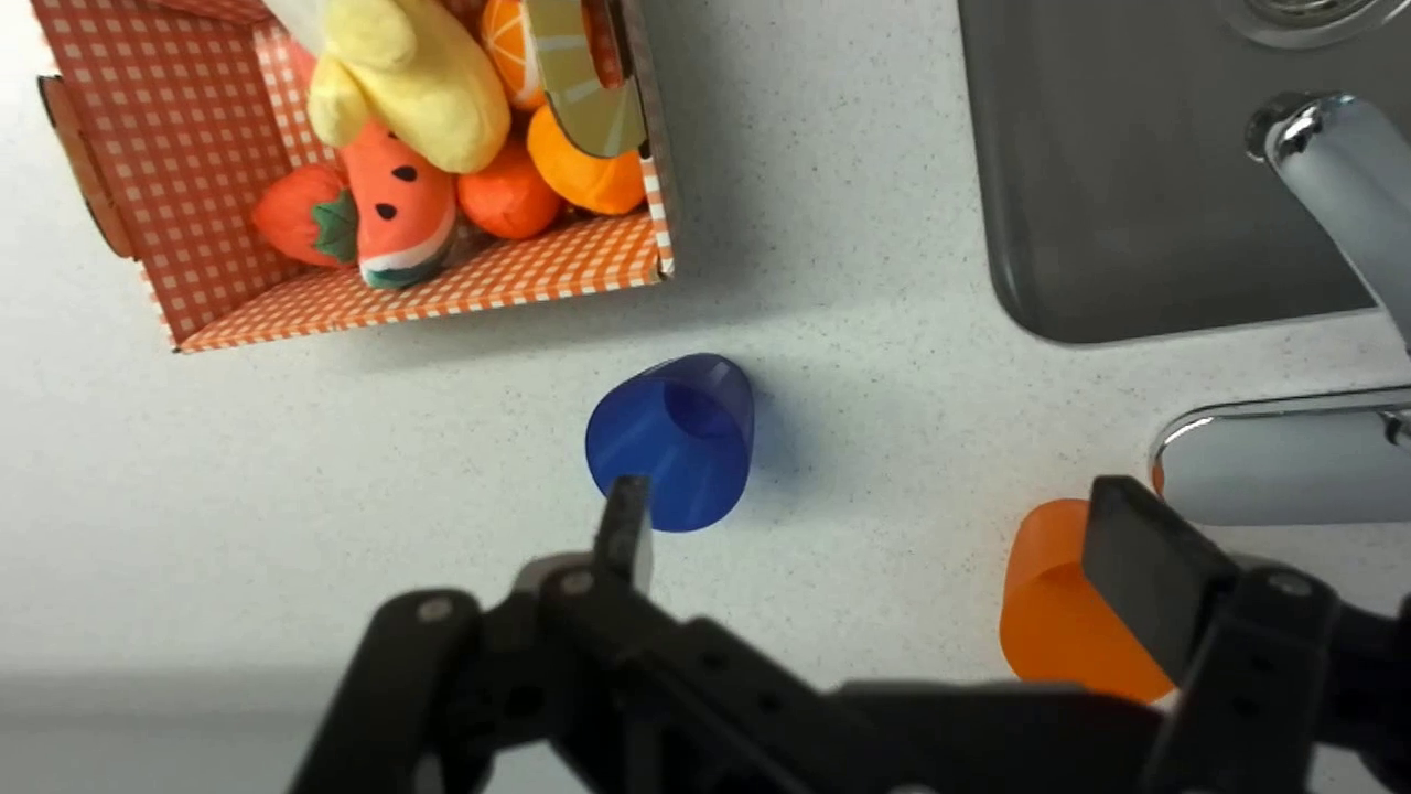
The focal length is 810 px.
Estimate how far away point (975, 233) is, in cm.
37.6
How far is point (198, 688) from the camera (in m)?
0.643
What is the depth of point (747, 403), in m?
0.410
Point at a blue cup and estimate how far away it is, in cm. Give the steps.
Position in the image: (674, 420)
Edge pixels: (669, 362), (669, 530)
Size in the image = 530 - 362 = 168 px
Real size ≈ 8.2 cm
Distance from the camera = focal length · real size / size in the image = 810 · 8.2 / 168 = 39.5 cm
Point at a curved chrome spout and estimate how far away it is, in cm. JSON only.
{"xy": [1325, 139], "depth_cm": 20.8}
